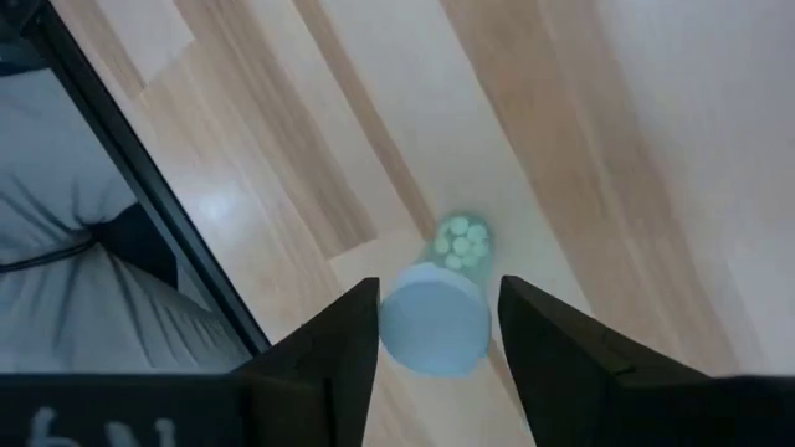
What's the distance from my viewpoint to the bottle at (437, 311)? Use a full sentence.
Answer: The depth of the bottle at (437, 311) is 9.4 cm.
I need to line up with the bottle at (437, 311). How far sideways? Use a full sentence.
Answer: To line the gripper up with the bottle at (437, 311), it needs to move 0.2 cm left.
